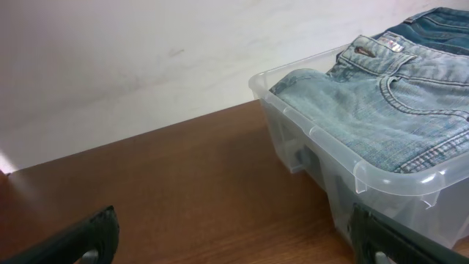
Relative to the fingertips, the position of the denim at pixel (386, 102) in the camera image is higher.
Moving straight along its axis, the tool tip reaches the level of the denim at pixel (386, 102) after 16.5 cm.
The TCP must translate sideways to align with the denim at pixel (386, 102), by 15.8 cm to the right.
